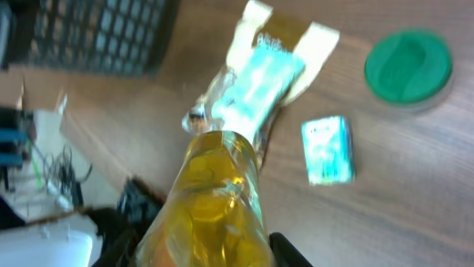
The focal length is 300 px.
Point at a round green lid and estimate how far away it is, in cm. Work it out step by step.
Position in the image: (408, 64)
Edge pixels: (408, 30), (408, 103)
Size in the image = 103 - 30 = 73 px
Physical size ~ 6.5 cm
Distance = focal length * physical size / size in the image = 300 * 6.5 / 73 = 26.7 cm
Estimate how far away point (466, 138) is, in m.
0.291
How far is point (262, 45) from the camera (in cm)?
42.5
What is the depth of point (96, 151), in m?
0.743
